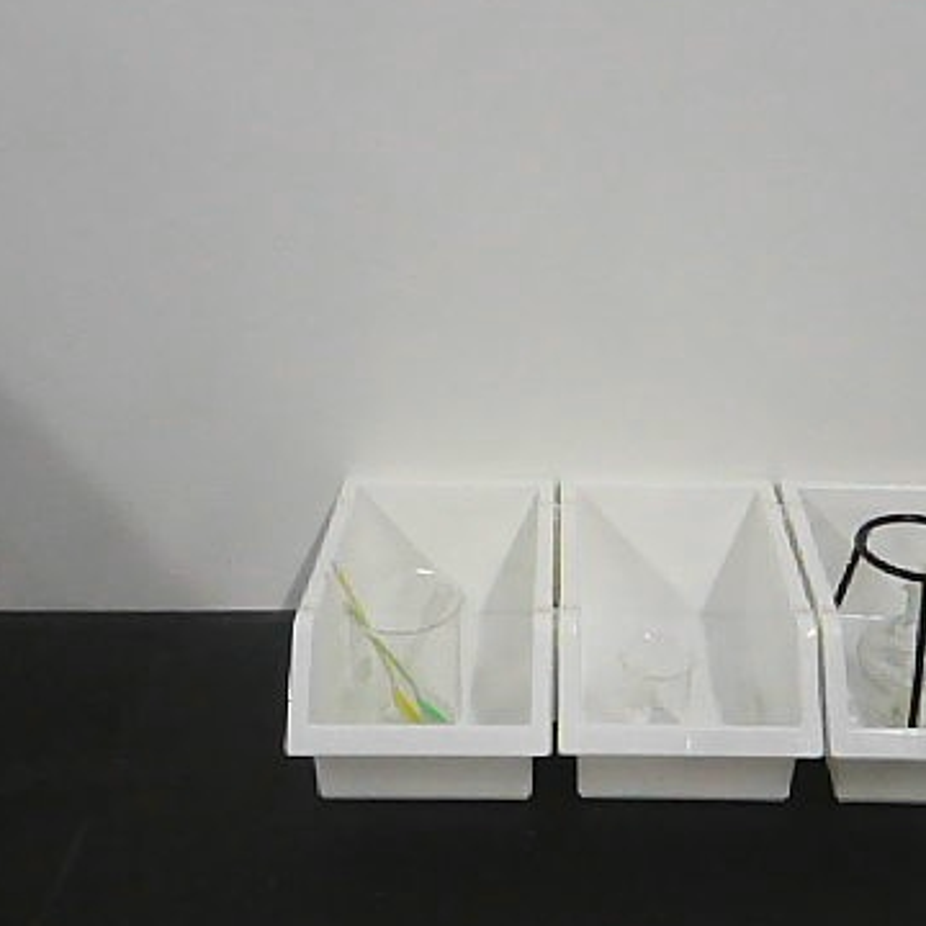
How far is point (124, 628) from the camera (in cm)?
95.9
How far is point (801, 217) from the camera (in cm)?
84.2
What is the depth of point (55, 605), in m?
0.968
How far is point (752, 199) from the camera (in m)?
0.839
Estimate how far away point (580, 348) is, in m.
0.883
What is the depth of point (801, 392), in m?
0.888
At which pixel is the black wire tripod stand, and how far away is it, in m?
(911, 515), 0.911 m
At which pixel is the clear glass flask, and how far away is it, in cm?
(886, 682), 84.4 cm
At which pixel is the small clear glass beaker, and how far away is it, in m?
(654, 680), 0.873 m
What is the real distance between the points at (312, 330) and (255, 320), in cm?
3.9
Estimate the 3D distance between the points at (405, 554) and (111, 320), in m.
0.263
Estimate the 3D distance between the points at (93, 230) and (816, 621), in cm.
53.7
